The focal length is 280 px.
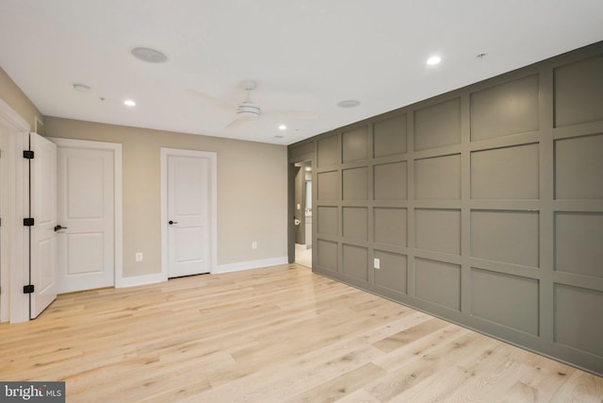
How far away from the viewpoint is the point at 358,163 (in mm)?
4137

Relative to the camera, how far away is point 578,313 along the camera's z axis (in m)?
2.18

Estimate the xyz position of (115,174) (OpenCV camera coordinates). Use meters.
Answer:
(-2.84, -0.42, 4.21)

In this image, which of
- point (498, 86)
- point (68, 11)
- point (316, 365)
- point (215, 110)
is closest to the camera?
point (68, 11)

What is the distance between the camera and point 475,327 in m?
2.79

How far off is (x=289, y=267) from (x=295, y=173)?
195 cm

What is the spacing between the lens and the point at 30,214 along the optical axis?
10.1ft

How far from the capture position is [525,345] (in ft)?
8.04

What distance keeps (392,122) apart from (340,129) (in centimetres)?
99

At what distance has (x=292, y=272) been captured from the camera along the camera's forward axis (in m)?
5.11

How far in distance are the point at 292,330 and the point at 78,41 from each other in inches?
120

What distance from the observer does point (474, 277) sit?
2.82 m

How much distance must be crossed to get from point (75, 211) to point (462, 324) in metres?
5.20

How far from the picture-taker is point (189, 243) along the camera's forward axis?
4887 millimetres

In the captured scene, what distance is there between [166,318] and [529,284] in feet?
12.0

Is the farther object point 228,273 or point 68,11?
point 228,273

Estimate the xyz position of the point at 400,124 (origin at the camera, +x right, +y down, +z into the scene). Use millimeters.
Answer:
(1277, -993, 3555)

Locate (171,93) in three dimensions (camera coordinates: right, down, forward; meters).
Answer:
(-1.42, -1.17, 3.02)

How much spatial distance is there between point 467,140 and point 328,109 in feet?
5.43

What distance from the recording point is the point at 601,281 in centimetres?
207

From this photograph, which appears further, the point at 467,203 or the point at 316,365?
the point at 467,203

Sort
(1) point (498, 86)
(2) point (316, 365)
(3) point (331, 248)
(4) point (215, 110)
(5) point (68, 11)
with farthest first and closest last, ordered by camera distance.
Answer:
(3) point (331, 248) > (4) point (215, 110) > (1) point (498, 86) > (2) point (316, 365) > (5) point (68, 11)

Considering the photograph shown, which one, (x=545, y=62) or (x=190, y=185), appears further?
(x=190, y=185)
